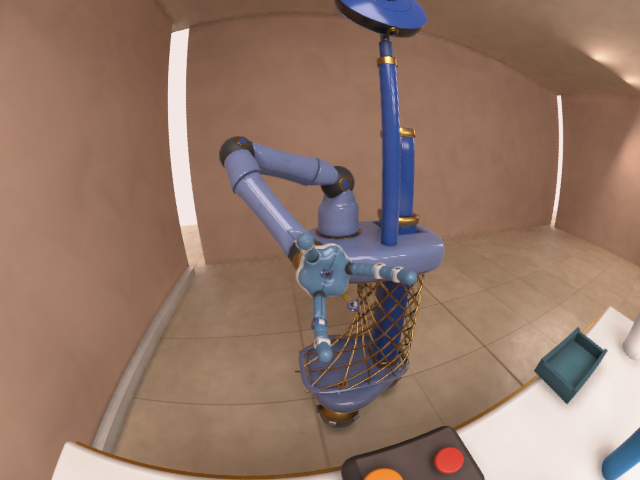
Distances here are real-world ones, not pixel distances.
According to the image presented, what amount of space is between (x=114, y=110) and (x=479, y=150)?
14.024 ft

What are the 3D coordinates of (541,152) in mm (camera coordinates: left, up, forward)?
(-4392, 1735, 3204)

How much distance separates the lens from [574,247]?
2.62m

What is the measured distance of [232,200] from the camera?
262.4cm

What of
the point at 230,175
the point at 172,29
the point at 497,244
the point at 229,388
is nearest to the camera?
the point at 230,175

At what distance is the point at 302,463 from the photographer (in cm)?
76.0

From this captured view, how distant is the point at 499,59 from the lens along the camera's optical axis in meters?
2.43

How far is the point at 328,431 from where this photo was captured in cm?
92.7

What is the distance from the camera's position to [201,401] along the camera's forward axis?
1053mm

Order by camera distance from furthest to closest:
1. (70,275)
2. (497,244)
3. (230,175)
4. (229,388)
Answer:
(497,244)
(229,388)
(70,275)
(230,175)

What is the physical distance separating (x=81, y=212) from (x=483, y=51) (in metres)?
4.94

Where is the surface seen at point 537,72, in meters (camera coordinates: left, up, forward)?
(-3.817, 2.940, 2.312)

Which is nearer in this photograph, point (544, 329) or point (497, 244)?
point (544, 329)

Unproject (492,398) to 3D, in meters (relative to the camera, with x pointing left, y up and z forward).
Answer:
(-0.966, -0.888, 0.921)

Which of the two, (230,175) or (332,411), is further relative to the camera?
(332,411)

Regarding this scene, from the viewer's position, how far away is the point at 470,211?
128.39 inches

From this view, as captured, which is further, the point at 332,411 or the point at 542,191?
the point at 542,191

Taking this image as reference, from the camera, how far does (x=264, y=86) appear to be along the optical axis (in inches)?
89.19

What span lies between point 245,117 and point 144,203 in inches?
55.24

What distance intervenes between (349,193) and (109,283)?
4.946ft

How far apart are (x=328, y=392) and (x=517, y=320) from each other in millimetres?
1691

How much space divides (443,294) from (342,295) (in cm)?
197.2

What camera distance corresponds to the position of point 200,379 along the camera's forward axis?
3.959 feet
